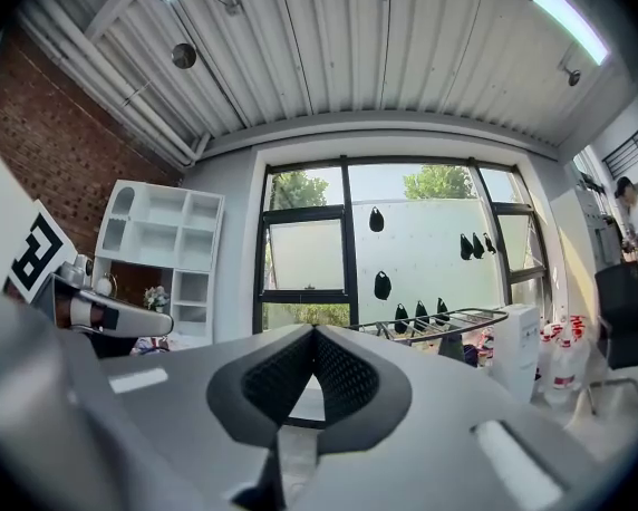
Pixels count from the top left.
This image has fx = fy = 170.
- depth difference (point <448, 243> farther than point <173, 219>): 0.33 metres
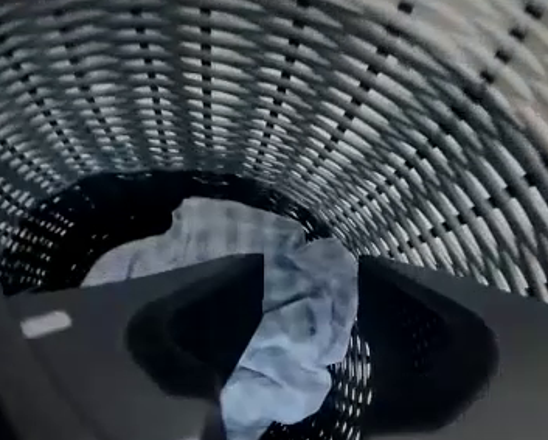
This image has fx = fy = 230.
- depth difference (the pale blue checked garment near <211, 233> farther than point <301, 95>): 0.10 metres
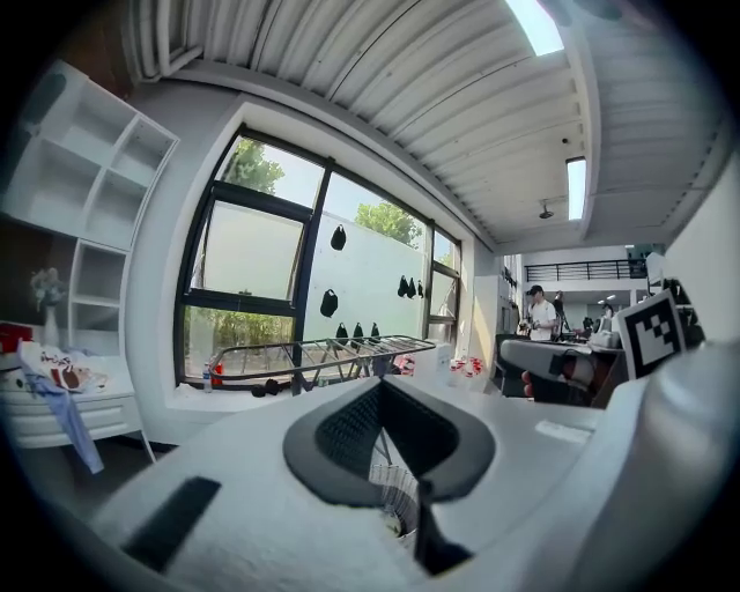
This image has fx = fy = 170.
- depth difference (point <328, 323> farther than point <354, 361>): 0.77 metres
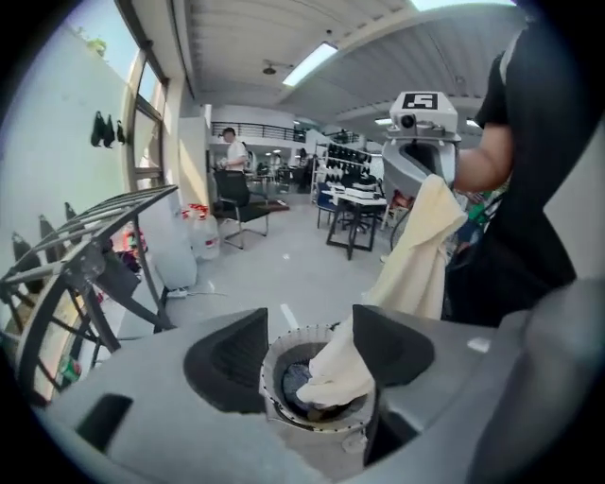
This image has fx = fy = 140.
- depth difference (point <286, 227> farther than point <185, 282>): 1.46 metres
